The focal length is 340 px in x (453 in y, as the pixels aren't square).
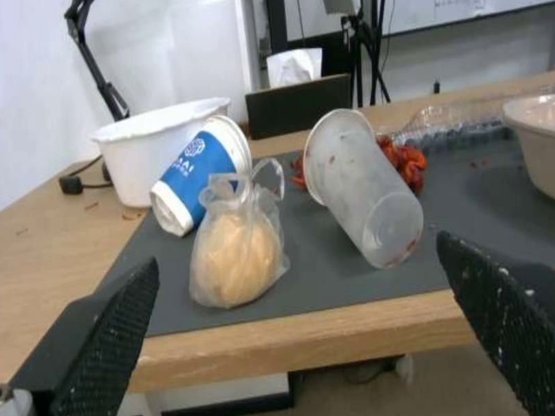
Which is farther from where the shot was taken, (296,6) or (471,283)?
(296,6)

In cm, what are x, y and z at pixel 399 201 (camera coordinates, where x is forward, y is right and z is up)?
(27.6, 9.8, 0.4)

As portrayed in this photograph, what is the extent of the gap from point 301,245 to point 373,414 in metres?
0.949

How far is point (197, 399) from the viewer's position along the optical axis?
3.827 ft

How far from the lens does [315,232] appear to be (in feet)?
1.216

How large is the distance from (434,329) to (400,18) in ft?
8.257

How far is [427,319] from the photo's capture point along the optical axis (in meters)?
0.241

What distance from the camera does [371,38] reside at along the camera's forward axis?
2015mm

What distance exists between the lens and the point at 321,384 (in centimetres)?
123.7

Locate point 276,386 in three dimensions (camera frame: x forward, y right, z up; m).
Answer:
(1.181, -0.003, -0.478)

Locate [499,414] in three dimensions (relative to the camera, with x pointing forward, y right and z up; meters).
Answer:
(1.060, 0.703, -0.492)

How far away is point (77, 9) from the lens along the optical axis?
685mm

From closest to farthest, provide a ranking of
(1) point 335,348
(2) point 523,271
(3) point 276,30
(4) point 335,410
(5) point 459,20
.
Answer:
(2) point 523,271 → (1) point 335,348 → (3) point 276,30 → (4) point 335,410 → (5) point 459,20

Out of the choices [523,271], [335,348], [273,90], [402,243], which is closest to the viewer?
[523,271]

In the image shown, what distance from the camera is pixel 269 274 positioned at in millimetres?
289

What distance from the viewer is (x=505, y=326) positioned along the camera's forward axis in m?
0.086

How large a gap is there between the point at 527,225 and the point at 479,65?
2.959 m

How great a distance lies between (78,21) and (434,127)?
0.703 meters

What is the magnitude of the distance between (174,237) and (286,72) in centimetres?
46.7

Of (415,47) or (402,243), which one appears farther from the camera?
(415,47)

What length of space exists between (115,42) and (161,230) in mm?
535

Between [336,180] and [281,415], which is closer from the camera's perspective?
[336,180]

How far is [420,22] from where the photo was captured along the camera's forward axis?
241.7 centimetres
